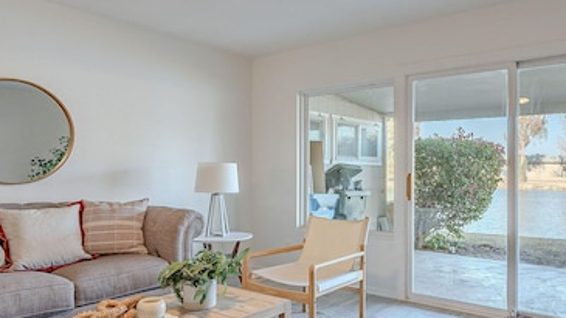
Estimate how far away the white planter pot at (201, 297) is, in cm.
206.1
